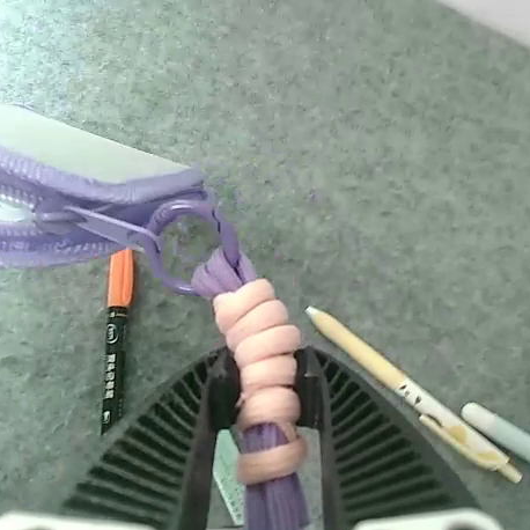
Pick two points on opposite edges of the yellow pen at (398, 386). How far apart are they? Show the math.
Actual span ≈ 14.5 cm
Endpoints: (305, 311), (517, 481)
Apparent span = √((517 − 305)² + (481 − 311)²) = 272 px
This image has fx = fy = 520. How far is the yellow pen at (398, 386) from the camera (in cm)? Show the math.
Distance from the camera = focal length × actual span / apparent span = 520 × 14.5 / 272 = 27.7 cm
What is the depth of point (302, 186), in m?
0.34
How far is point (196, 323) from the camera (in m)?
0.30
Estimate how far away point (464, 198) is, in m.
0.35
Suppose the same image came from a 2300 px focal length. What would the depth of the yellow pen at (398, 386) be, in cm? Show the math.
Distance from the camera = focal length × actual span / apparent span = 2300 × 14.5 / 272 = 122.6 cm
